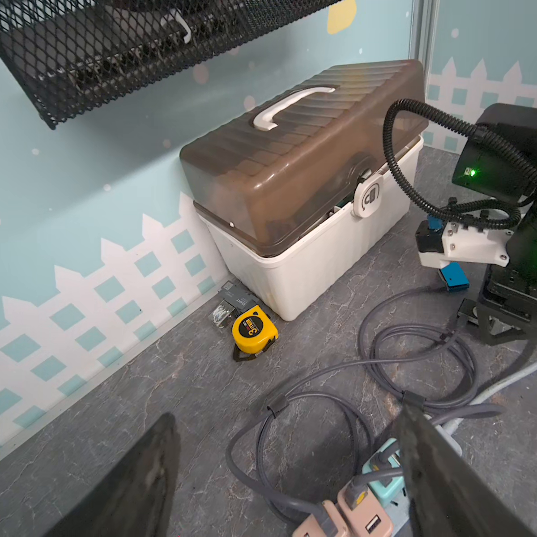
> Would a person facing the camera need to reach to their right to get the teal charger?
no
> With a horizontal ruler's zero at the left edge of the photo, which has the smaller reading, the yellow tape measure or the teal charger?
the yellow tape measure
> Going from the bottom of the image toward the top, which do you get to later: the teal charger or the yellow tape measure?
the yellow tape measure
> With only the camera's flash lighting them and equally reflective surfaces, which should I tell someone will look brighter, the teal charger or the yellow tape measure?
the teal charger
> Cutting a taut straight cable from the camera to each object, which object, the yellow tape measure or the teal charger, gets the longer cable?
the yellow tape measure
